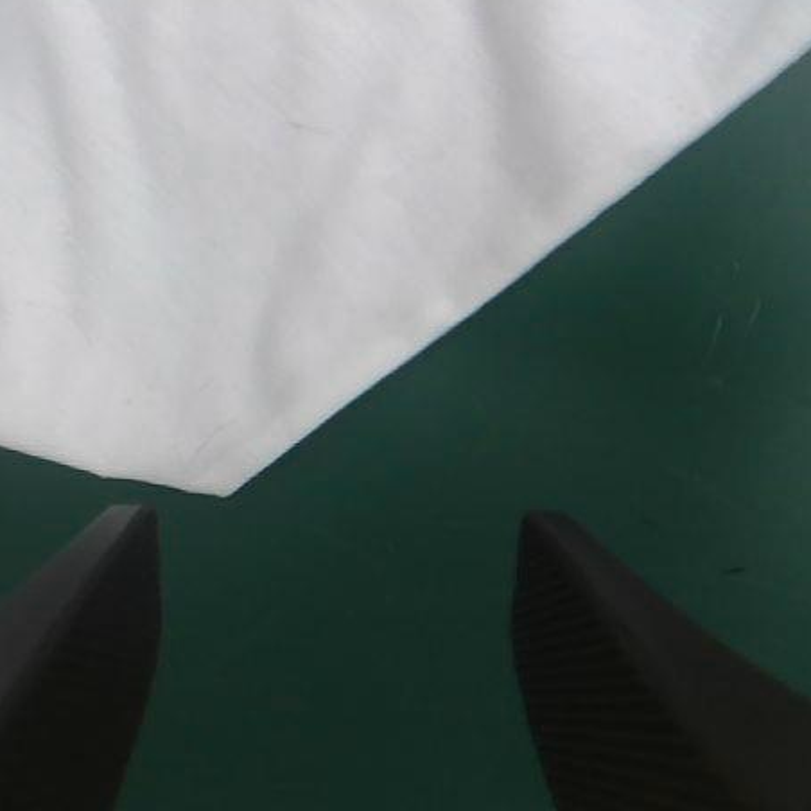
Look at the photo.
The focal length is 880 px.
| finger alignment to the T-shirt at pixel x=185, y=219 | 1.4 in left / 0.9 in up. |
